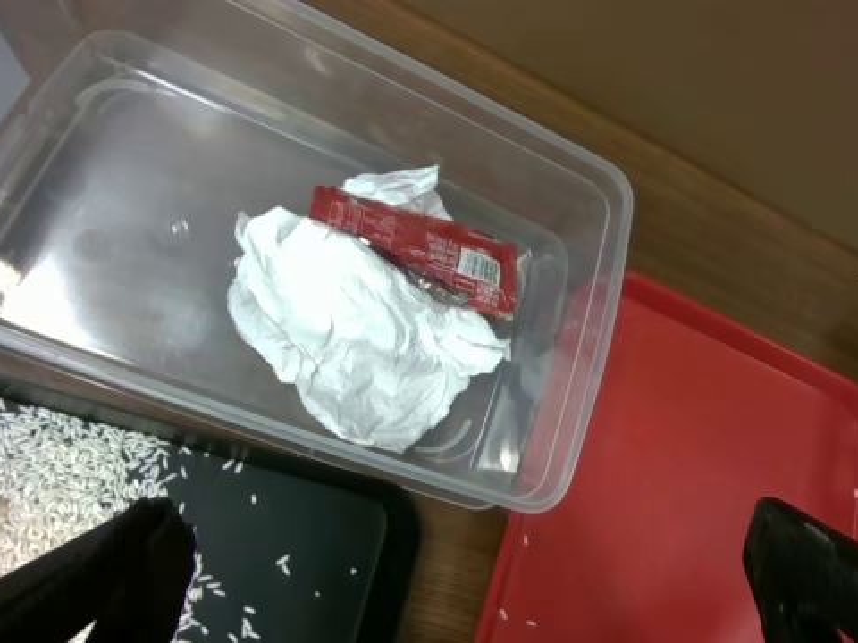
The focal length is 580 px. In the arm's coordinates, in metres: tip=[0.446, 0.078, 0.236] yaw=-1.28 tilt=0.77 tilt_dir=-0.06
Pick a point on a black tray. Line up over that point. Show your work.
Black tray: pixel (331, 517)
Going straight down, the gripper lands at: (323, 490)
Gap right in the picture ~ 0.005 m
Gap up in the picture ~ -0.014 m
Picture right, in the arm's axes = (cos(yaw), sin(yaw)) = (cos(-1.28), sin(-1.28)) = (0.287, -0.958)
Picture up, in the arm's axes = (-sin(yaw), cos(yaw)) = (0.958, 0.287)
Move = gap right * picture right + gap up * picture up = 0.005 * (0.287, -0.958) + (-0.014) * (0.958, 0.287) = (-0.012, -0.009) m
Target = tip + move = (0.446, 0.078) + (-0.012, -0.009) = (0.434, 0.069) m
Distance to move = sqrt((-0.012)**2 + (-0.009)**2) = 0.015 m
Lined up already (within 0.02 m)? 0.015 < 0.02, so yes
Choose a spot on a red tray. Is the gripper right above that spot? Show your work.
Red tray: pixel (731, 425)
Going straight down, the gripper lands at: (323, 490)
Gap right in the picture ~ 0.286 m
Gap up in the picture ~ 0.046 m
Picture right, in the arm's axes = (cos(yaw), sin(yaw)) = (cos(-1.28), sin(-1.28)) = (0.287, -0.958)
Picture up, in the arm's axes = (-sin(yaw), cos(yaw)) = (0.958, 0.287)
Move = gap right * picture right + gap up * picture up = 0.286 * (0.287, -0.958) + 0.046 * (0.958, 0.287) = (0.126, -0.261) m
Target = tip + move = (0.446, 0.078) + (0.126, -0.261) = (0.572, -0.183) m
Distance to move = sqrt(0.126**2 + (-0.261)**2) = 0.290 m
Lined up (within 0.02 m)? 0.290 >= 0.02, so no
